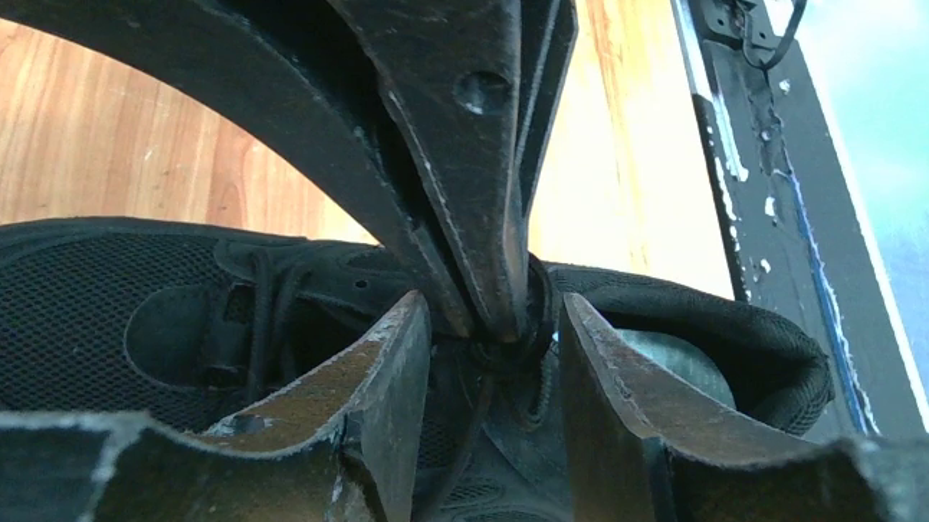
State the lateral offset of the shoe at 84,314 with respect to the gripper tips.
Approximately 10.5 cm to the left.
